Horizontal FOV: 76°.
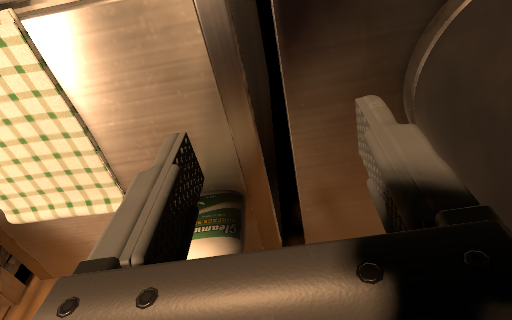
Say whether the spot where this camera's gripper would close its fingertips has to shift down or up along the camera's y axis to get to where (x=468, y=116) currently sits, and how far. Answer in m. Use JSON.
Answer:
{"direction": "up", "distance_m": 0.026}

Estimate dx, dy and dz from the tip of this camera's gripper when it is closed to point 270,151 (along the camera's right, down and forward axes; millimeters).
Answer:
(23, -10, 553)

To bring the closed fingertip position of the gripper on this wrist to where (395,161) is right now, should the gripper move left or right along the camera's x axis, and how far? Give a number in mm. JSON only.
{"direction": "right", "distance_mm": 34}

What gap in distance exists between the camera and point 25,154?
49.2 cm

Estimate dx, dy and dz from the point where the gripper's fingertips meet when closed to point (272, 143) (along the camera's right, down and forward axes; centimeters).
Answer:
(3.4, -3.4, 68.7)

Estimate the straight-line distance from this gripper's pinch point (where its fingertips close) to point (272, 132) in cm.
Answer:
78.1

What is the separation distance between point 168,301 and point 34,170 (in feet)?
1.834

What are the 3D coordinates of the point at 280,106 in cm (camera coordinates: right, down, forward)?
(8.5, -18.6, 113.0)

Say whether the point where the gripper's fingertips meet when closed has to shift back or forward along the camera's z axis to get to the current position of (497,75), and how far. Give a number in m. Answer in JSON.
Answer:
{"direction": "forward", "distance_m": 0.087}

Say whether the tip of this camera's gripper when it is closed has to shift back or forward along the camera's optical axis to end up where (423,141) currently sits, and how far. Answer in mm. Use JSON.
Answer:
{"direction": "back", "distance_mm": 51}

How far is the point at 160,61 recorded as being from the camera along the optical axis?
1.328 feet

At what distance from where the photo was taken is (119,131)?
471mm

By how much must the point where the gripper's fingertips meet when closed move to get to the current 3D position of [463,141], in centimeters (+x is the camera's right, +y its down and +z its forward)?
(16.2, -0.7, 11.5)

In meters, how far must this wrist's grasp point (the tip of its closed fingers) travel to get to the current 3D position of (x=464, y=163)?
0.203

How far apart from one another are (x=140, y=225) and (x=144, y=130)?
395 millimetres

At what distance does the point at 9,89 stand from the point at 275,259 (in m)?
0.495

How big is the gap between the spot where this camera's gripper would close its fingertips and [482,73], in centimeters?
20.4

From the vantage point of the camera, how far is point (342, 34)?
33.6 centimetres

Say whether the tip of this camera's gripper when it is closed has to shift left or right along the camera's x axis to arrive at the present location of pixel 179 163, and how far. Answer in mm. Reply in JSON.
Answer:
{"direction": "left", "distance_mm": 40}

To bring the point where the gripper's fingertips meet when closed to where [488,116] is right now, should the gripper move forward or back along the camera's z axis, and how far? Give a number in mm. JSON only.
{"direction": "forward", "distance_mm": 87}
